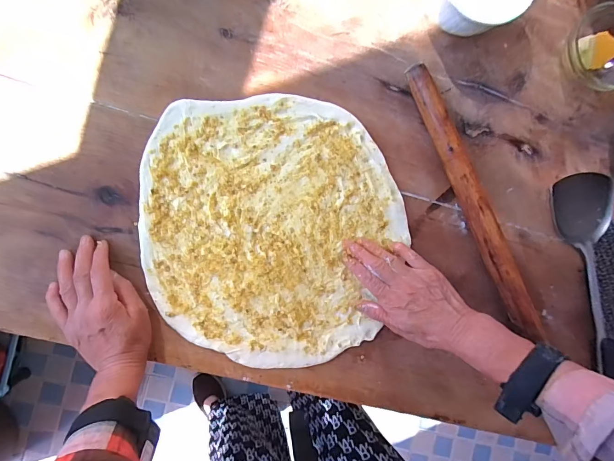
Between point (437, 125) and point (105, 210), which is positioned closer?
point (105, 210)

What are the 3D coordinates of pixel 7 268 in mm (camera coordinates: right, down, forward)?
(-335, 42, 366)

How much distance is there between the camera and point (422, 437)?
121.3 cm

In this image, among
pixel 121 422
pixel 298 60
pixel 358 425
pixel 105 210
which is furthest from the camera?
pixel 358 425

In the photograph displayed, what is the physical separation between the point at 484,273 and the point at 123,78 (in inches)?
19.88

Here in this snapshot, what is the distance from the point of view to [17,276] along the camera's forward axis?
36.8 centimetres

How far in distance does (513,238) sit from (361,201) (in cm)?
21.4

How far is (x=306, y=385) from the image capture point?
16.98 inches

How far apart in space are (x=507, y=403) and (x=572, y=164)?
1.108 ft

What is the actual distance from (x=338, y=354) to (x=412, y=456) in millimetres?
1011

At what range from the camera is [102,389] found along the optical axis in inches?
12.77

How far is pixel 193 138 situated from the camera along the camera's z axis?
40.3cm

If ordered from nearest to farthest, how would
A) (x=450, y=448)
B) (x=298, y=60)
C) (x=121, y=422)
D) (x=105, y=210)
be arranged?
(x=121, y=422), (x=105, y=210), (x=298, y=60), (x=450, y=448)

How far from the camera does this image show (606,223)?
50.3 cm

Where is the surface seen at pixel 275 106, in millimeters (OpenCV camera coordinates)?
(-39, -148, 417)

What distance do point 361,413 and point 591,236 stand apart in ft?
1.521

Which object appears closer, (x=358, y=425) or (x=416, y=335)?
(x=416, y=335)

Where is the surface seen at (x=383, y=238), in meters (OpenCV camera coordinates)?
(0.093, 0.009, 0.444)

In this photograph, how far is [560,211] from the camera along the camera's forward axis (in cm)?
49.9

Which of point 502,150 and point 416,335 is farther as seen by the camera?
point 502,150

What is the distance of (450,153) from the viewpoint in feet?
1.446

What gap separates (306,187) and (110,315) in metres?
0.257

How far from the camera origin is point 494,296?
475 mm
